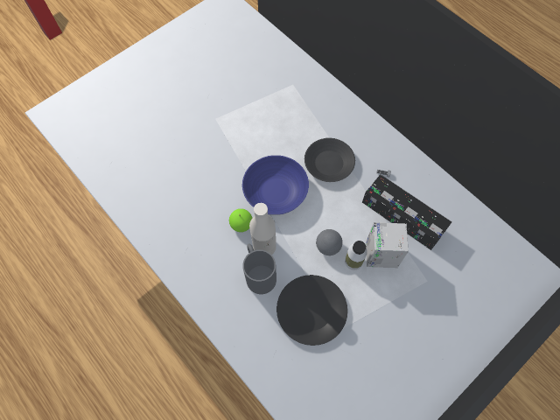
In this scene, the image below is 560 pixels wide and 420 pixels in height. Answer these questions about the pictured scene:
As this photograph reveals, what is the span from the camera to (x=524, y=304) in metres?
1.216

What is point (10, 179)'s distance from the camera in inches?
86.13

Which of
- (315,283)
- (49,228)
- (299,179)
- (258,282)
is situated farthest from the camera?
(49,228)

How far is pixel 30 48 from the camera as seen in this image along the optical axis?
8.190 ft

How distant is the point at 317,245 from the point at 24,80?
1.911 m

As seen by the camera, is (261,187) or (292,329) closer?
(292,329)

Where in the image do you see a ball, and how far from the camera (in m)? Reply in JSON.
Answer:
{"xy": [329, 242], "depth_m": 1.219}

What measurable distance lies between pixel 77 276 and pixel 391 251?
138.1 centimetres

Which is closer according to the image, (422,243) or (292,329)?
(292,329)

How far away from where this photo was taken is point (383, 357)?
1.167 metres

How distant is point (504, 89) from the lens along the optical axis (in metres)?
1.206

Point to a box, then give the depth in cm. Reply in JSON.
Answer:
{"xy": [387, 245], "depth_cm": 114.9}

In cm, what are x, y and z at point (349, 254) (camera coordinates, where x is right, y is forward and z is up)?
(16.6, 119.1, -10.6)

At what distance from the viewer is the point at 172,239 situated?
1.296m

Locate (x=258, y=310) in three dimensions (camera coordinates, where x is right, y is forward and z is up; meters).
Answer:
(-0.052, 1.216, -0.245)

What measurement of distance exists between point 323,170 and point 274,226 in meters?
0.294

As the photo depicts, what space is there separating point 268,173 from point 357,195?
0.249 m

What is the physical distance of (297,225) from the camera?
1308 mm

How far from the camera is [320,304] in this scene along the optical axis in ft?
3.989
